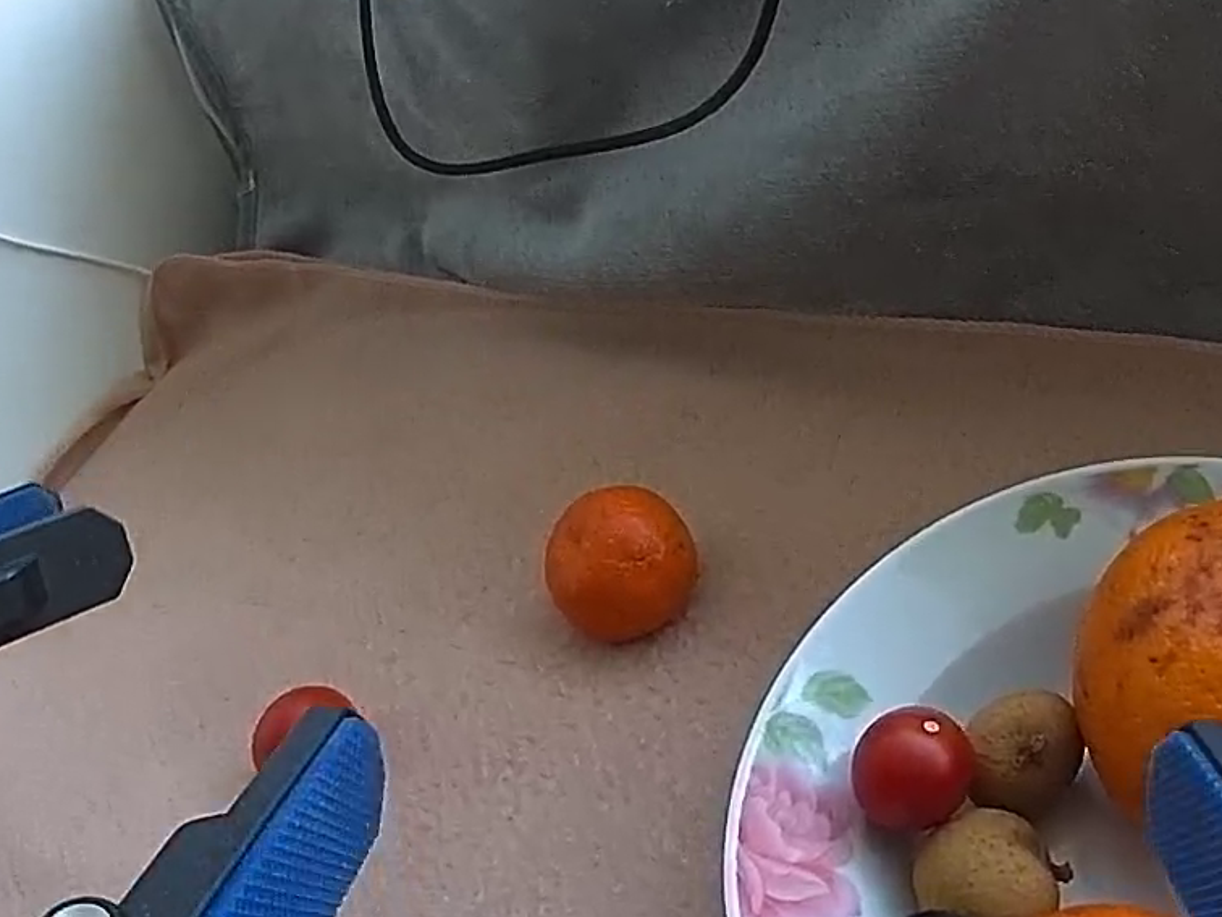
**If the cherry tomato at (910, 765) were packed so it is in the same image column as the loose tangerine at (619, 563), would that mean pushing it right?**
no

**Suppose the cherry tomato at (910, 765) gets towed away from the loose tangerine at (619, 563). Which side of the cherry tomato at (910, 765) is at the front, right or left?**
right

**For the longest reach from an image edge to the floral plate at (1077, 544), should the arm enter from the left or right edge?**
left

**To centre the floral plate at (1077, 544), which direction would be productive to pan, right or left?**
right

